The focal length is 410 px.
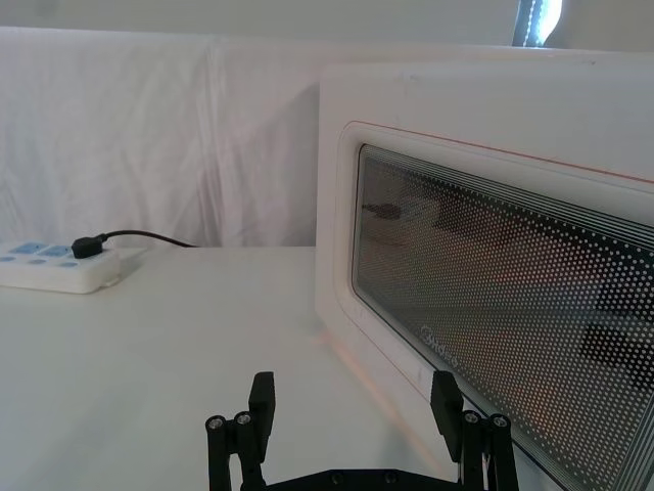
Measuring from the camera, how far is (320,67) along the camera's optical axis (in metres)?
0.607

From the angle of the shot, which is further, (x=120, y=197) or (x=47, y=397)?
(x=120, y=197)

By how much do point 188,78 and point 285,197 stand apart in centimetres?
22.8

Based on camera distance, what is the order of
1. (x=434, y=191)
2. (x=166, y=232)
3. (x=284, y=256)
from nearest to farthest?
(x=434, y=191) < (x=284, y=256) < (x=166, y=232)

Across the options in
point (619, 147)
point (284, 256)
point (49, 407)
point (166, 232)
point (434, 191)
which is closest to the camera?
point (619, 147)

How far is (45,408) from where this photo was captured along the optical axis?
0.306m

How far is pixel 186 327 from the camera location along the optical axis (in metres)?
0.413

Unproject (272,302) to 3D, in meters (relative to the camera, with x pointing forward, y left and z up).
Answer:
(0.467, 0.067, -0.065)

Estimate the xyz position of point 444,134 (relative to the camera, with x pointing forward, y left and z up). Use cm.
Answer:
(22.5, -6.3, 6.2)

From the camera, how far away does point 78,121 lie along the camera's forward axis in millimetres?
591

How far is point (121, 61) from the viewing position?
57.3 centimetres

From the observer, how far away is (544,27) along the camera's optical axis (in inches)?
32.77

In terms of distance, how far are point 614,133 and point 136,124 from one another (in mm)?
618

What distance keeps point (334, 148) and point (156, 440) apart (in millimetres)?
254

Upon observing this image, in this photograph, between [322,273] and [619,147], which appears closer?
[619,147]

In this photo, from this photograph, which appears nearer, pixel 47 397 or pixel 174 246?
pixel 47 397

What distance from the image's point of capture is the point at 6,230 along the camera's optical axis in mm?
631

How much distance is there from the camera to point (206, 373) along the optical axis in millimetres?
350

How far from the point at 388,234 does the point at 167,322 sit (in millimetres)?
265

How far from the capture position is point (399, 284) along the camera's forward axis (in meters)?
0.287

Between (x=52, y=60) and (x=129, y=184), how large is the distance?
0.192 m

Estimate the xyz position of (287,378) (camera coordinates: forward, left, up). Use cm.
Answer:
(34.7, 3.7, -11.4)

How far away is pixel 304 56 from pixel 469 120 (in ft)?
1.516
